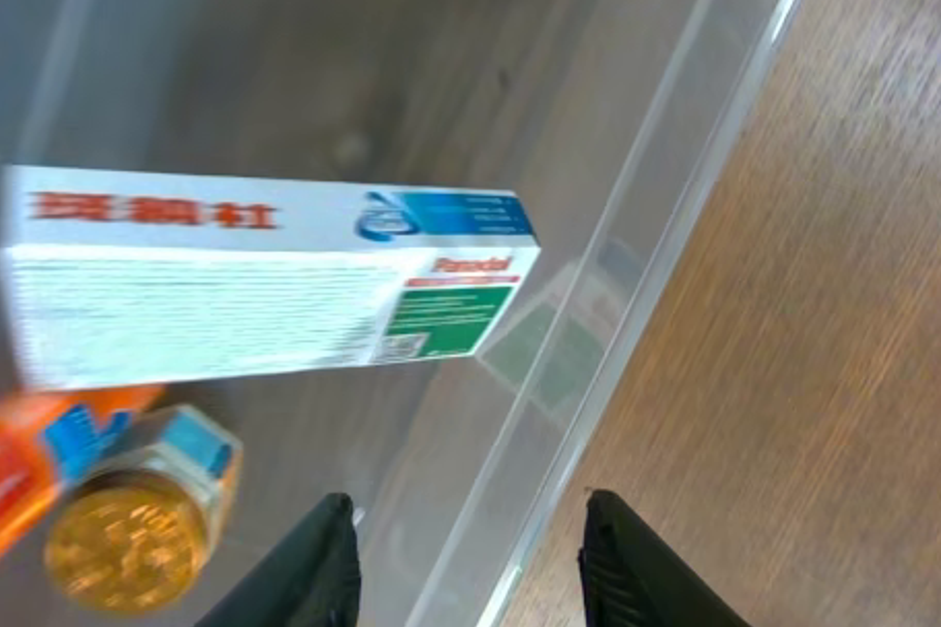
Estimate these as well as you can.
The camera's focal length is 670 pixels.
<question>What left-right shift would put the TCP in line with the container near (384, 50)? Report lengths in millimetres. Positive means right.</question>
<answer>-28</answer>
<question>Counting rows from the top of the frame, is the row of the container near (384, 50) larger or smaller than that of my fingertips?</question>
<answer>smaller</answer>
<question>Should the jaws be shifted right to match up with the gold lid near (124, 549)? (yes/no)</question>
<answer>no</answer>
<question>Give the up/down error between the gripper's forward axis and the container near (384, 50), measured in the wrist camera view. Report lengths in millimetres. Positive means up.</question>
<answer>+48</answer>
